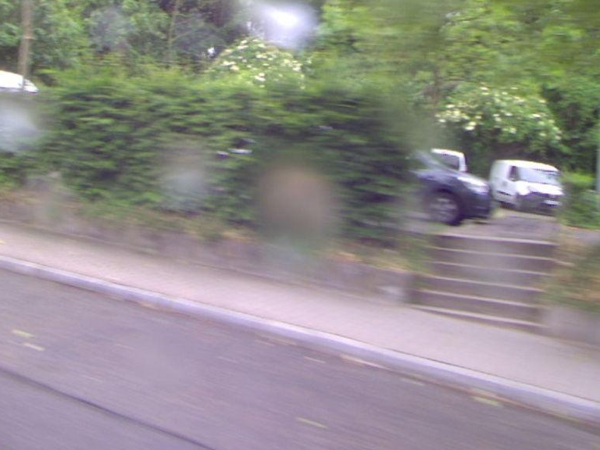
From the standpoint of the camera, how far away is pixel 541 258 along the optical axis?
9.78 m

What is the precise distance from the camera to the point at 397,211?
388 inches

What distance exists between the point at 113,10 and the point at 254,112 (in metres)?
22.3

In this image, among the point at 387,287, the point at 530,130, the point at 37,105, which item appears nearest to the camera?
the point at 387,287

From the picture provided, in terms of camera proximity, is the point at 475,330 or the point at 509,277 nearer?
the point at 475,330

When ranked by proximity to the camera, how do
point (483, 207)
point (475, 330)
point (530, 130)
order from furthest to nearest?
point (530, 130) > point (483, 207) > point (475, 330)

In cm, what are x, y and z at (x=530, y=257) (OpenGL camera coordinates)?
(277, -37, -982)

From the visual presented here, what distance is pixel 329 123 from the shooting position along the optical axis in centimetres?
1006

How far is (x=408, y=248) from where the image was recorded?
10.1 meters

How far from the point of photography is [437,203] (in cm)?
1506

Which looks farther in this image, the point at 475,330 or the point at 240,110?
the point at 240,110

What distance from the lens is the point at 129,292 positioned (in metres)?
8.06

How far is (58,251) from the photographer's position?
991cm

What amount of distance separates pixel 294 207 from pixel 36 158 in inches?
175

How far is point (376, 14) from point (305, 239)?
2.93 m

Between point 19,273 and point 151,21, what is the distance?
77.9ft

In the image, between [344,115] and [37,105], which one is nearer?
[344,115]

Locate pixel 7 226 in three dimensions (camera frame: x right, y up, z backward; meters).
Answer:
(-4.48, -0.03, -11.43)

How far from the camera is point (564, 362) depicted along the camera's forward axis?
7517 millimetres

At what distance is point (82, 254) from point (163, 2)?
30364 mm

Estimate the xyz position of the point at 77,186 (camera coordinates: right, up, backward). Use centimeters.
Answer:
(-342, 57, -1153)

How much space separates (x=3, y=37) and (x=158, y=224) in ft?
45.7

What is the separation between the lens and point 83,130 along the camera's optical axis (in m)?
11.4
